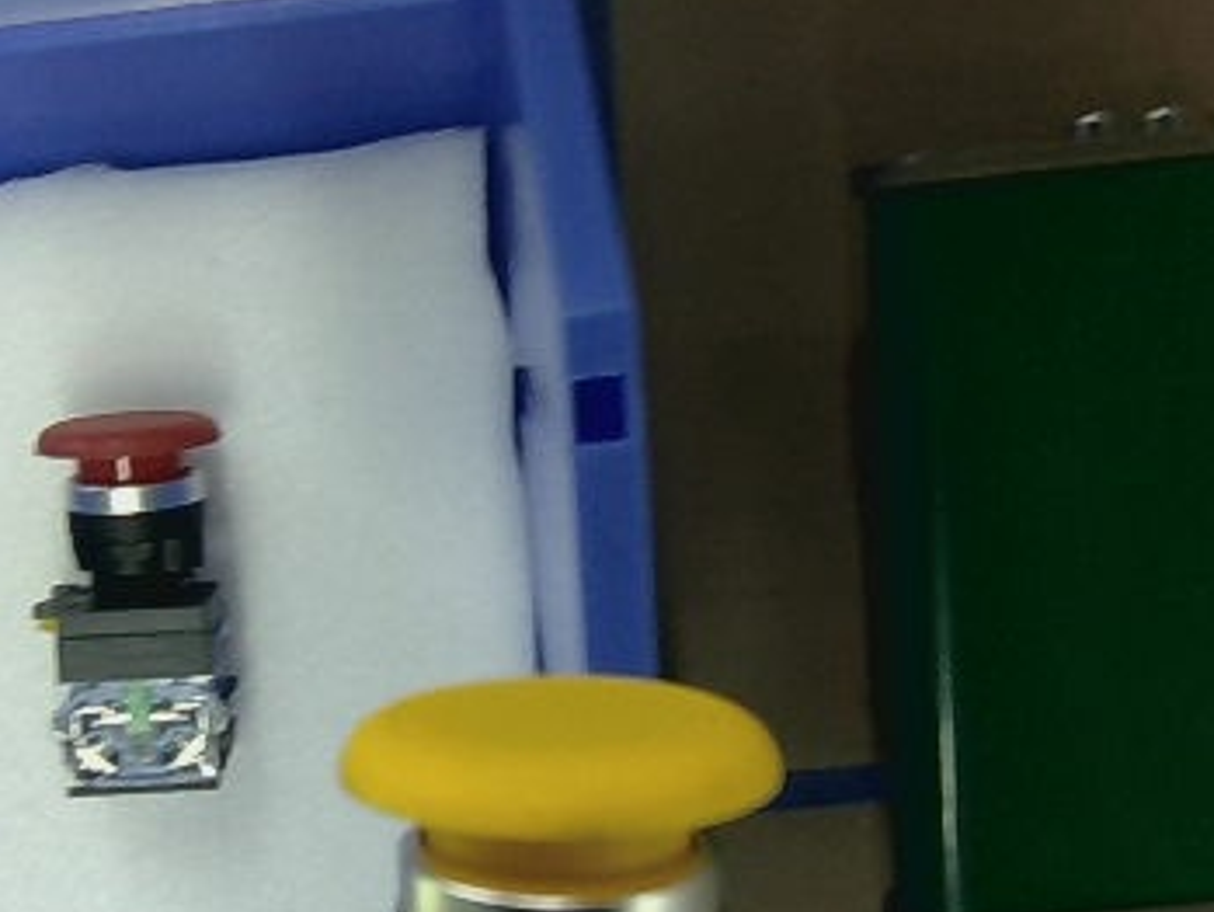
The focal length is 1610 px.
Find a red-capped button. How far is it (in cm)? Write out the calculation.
Pixel: (130, 450)
Edge pixels: (36, 449), (186, 449)
Size in the image = 186 − 36 = 150 px
Actual size ≈ 3.1 cm
Depth = focal length × actual size ÷ size in the image = 1610 × 3.1 ÷ 150 = 33.3 cm
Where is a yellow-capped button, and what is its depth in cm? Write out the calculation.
Pixel: (568, 781)
Edge pixels: (346, 784), (777, 784)
Size in the image = 777 − 346 = 431 px
Actual size ≈ 4.1 cm
Depth = focal length × actual size ÷ size in the image = 1610 × 4.1 ÷ 431 = 15.3 cm
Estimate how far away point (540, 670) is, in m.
0.363
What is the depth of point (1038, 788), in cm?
32.9
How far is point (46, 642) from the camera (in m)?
0.353
